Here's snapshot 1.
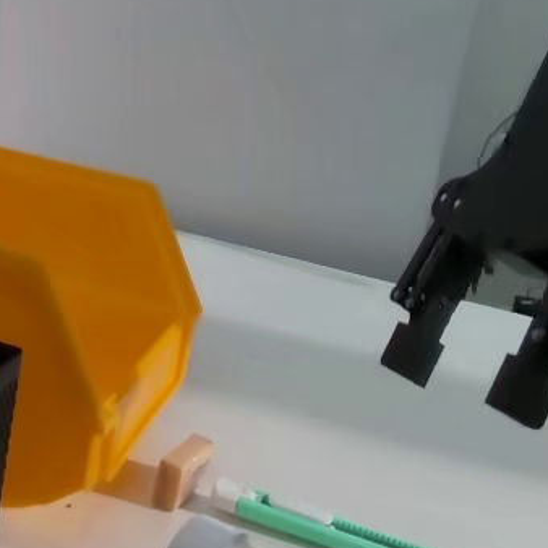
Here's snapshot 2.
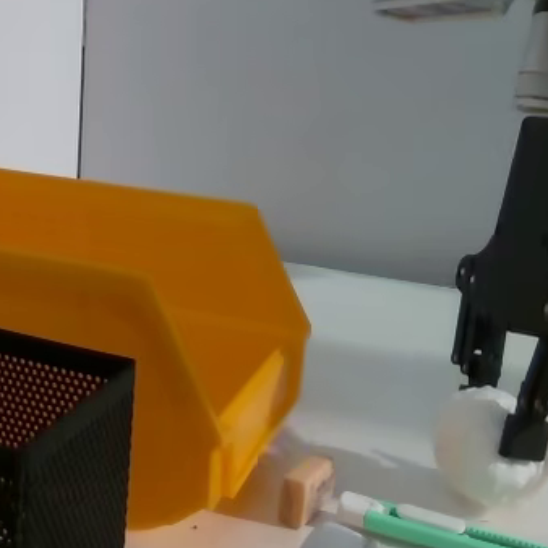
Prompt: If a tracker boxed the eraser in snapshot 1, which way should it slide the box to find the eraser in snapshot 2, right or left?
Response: right

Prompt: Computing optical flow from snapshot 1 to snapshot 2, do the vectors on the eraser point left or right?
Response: right

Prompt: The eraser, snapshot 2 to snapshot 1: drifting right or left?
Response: left

